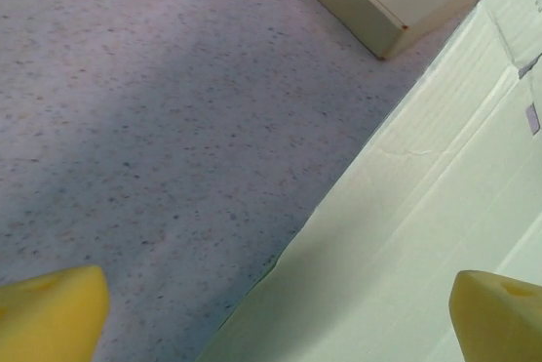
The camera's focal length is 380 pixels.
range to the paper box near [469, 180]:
15 centimetres
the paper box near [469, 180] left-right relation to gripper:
right
